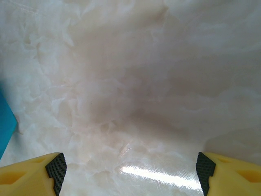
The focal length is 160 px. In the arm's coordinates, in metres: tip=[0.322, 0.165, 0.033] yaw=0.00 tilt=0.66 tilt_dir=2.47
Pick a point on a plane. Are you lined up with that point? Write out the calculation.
Plane: pixel (6, 126)
Where the gripper would land if lowered straight down: (148, 148)
Offset right in the image ≈ -0.181 m
Offset up in the image ≈ -0.003 m
Image right, in the arm's axes = (cos(yaw), sin(yaw)) = (cos(0.00), sin(0.00)) = (1.000, 0.000)
Image up, in the arm's axes = (-sin(yaw), cos(yaw)) = (0.000, 1.000)
Move = offset right · image right + offset up · image up = -0.181 · (1.000, 0.000) + (-0.003) · (0.000, 1.000) = (-0.181, -0.003) m
Target = tip + move = (0.322, 0.165) + (-0.181, -0.003) = (0.141, 0.162) m
Distance to move = √((-0.181)² + (-0.003)²) = 0.181 m
Lined up (within 0.02 m)? 0.181 ≥ 0.02, so no
